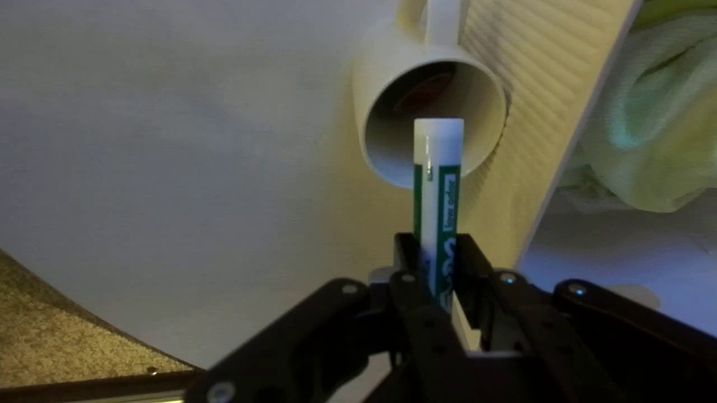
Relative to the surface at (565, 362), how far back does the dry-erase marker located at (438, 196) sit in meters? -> approximately 0.070 meters
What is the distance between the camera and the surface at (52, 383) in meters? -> approximately 1.959 meters
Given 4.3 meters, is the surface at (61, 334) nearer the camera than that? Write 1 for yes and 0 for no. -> 1
